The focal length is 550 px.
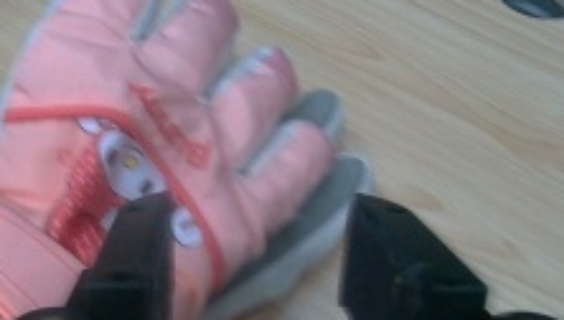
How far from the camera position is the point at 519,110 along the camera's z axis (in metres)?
0.290

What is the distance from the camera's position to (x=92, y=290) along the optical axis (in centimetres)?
6.9

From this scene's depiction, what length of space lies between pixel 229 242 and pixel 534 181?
6.40 inches

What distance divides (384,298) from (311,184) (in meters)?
0.117

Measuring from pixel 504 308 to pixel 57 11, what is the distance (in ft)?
0.648

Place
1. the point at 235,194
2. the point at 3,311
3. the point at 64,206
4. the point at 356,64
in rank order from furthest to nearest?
the point at 356,64, the point at 235,194, the point at 64,206, the point at 3,311

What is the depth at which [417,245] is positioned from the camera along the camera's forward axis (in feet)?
0.279

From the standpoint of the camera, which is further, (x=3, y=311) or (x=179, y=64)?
(x=179, y=64)

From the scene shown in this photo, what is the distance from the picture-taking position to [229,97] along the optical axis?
0.187 meters

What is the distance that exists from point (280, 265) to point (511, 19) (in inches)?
8.32

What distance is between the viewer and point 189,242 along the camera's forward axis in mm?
158

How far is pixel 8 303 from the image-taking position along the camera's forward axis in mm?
105

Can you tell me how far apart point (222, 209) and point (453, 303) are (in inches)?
3.97

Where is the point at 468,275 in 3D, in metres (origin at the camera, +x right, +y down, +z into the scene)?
(0.025, 0.016, 0.077)

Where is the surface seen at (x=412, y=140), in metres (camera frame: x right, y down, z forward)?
(0.060, -0.008, 0.272)

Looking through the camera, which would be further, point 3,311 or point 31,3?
point 31,3

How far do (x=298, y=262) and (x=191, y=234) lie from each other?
0.059 metres

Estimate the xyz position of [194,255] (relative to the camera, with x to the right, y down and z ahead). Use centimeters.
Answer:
(-2.6, 2.8, 15.8)

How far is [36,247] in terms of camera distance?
0.125m

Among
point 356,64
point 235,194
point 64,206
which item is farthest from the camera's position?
point 356,64

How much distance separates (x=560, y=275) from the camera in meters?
0.238

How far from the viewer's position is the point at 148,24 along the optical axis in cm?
18.0

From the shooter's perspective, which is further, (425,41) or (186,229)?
(425,41)
